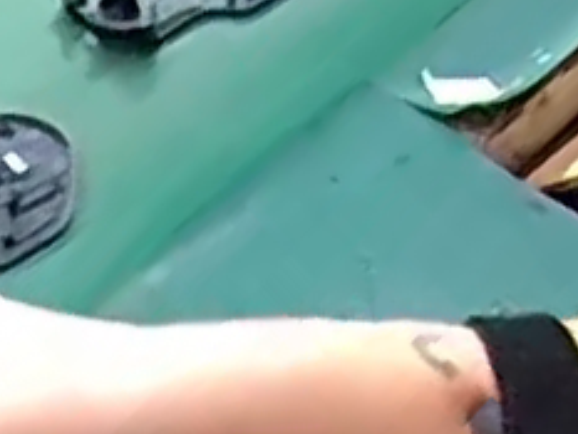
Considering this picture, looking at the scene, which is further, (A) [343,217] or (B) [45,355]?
(A) [343,217]

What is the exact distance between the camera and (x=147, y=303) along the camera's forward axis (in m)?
0.567

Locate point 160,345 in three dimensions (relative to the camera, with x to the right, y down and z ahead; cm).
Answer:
(-3.0, 3.0, 35.7)

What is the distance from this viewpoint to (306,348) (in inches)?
13.81

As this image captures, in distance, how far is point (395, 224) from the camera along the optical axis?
0.557 meters

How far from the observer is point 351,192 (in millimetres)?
558

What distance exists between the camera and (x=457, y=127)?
0.630 meters

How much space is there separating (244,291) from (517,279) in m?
0.097

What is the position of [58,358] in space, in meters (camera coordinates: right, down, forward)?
(-0.054, 0.033, 0.358)

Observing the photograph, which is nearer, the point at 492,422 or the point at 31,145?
the point at 492,422

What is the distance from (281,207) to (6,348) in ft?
0.697

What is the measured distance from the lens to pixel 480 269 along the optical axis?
55.9 centimetres

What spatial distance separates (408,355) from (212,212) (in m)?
0.223

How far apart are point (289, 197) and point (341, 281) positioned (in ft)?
0.117

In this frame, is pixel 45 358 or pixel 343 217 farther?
pixel 343 217

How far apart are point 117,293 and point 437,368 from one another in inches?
9.39

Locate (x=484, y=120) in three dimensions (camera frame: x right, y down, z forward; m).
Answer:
(0.078, -0.039, 0.627)

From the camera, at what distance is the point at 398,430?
1.145ft

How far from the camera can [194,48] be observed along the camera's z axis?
2.187ft

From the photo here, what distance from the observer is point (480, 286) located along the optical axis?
1.837ft

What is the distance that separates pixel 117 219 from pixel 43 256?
31 millimetres
